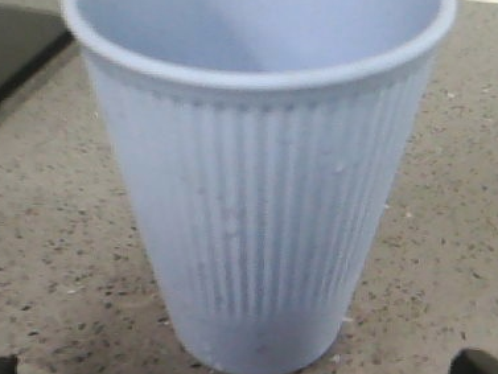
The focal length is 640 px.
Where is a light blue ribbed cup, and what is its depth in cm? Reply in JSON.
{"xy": [258, 53], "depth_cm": 16.5}
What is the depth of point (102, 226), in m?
0.242
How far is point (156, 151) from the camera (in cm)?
12.5
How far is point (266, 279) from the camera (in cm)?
14.8
